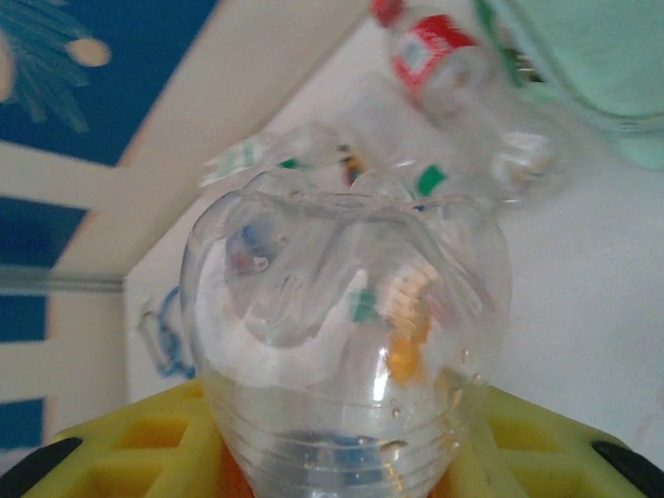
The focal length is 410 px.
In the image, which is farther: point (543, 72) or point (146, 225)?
point (146, 225)

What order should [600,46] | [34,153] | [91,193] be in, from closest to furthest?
[600,46] → [34,153] → [91,193]

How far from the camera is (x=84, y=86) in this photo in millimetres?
479

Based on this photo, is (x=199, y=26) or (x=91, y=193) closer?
(x=199, y=26)

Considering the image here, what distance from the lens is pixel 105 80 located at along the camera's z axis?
47.8 cm

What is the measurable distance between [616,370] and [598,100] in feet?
0.545

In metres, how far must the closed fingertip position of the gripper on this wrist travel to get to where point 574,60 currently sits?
0.212

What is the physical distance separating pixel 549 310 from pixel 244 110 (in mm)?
461

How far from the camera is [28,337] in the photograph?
2.592ft

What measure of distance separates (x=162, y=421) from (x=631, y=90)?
0.231 metres

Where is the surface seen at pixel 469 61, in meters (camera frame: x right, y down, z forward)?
(0.105, -0.141, 0.305)

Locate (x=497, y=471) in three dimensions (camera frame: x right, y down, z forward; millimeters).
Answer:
(23, 31, 56)

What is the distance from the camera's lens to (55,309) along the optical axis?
84.4cm

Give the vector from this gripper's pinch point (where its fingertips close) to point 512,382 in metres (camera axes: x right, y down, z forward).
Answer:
(0.131, 0.063, 0.201)

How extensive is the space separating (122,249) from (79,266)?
0.365ft

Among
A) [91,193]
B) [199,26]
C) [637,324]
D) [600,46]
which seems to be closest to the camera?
[600,46]

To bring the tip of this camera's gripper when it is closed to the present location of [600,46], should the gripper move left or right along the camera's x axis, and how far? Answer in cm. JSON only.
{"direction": "right", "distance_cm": 13.2}

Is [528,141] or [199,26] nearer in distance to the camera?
[528,141]

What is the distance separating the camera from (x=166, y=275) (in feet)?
2.441

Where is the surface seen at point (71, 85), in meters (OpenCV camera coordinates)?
(-0.304, -0.192, 0.473)

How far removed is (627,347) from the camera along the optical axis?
0.250 metres

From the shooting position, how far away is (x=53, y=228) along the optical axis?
2.339 feet

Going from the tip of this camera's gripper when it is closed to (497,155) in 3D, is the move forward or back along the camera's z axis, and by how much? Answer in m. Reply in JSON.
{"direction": "forward", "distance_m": 0.172}

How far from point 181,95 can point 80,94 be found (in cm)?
11.5

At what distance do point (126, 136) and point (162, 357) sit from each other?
1.228ft

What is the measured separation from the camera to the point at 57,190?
628mm

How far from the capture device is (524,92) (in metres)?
0.259
